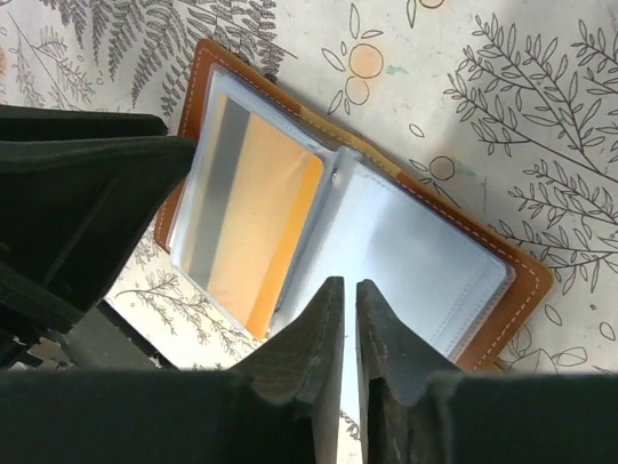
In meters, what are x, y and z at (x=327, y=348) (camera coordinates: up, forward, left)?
(-0.021, 0.092, -0.004)

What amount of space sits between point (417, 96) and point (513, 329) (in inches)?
3.17

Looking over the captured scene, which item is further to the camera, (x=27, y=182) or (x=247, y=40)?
(x=247, y=40)

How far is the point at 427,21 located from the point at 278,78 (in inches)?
2.41

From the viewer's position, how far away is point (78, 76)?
258 millimetres

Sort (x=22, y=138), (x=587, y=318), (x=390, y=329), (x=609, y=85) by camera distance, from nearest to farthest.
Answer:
(x=390, y=329)
(x=609, y=85)
(x=587, y=318)
(x=22, y=138)

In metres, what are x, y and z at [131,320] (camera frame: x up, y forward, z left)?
(-0.051, 0.296, 0.102)

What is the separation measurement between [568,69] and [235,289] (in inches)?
6.25

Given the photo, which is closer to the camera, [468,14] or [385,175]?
[468,14]

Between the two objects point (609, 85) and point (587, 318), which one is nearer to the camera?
point (609, 85)

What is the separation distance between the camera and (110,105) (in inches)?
9.79

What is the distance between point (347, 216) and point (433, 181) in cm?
3.5

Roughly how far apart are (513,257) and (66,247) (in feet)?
0.483

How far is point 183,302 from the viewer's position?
26.1cm

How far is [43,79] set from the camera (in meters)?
0.277

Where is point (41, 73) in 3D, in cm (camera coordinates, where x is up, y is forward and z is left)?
(8.5, 27.6, 14.3)

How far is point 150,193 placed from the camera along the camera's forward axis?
201 mm

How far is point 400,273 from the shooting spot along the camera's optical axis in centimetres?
17.2

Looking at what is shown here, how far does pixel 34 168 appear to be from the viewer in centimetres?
15.6

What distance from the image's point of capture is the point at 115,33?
0.231 meters

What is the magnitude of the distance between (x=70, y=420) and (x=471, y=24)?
14.1 cm

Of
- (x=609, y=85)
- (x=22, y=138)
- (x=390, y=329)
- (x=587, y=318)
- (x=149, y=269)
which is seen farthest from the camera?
(x=149, y=269)

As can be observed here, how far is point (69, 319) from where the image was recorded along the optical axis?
0.595ft
